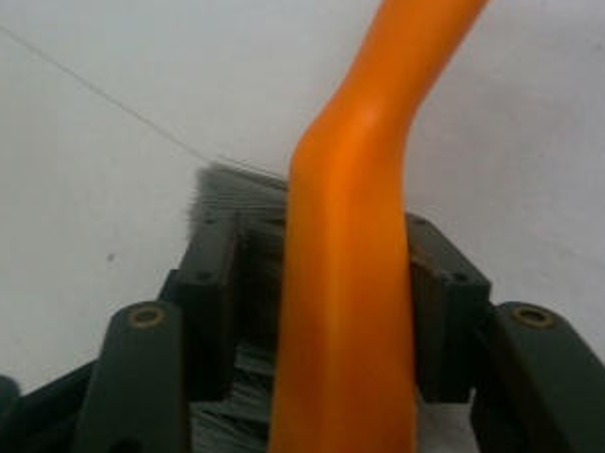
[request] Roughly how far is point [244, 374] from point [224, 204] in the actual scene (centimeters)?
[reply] approximately 5.7 centimeters
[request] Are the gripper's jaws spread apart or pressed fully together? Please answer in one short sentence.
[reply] The gripper's jaws are spread apart, with an object visible between them.
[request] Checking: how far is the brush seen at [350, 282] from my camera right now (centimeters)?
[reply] approximately 8.0 centimeters
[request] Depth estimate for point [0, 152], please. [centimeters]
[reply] approximately 18.2 centimeters
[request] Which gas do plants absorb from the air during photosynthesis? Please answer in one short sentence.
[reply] Plants absorb carbon dioxide from the air during photosynthesis.
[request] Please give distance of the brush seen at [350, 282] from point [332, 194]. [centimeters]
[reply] approximately 1.8 centimeters
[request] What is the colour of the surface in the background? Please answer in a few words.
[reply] Whitish grey
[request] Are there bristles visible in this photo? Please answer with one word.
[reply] Yes
